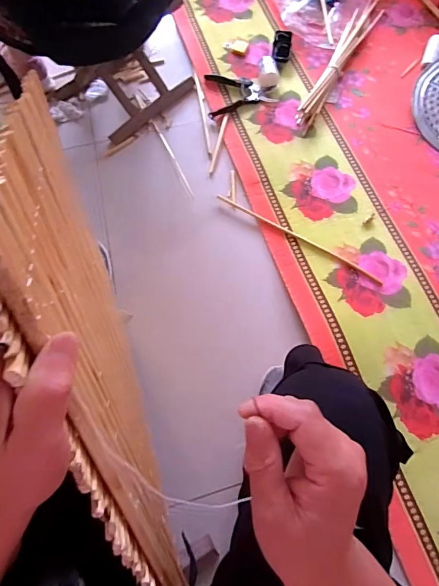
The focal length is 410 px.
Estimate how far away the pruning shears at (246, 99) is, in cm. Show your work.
Edges: (204, 76), (275, 102)
Real span parallel to the image plane ≈ 19.7 cm
Span in pixels = √((275 - 204)² + (102 - 76)²) = 76 px
Depth = focal length · real span / span in pixels = 410 · 19.7 / 76 = 106.3 cm
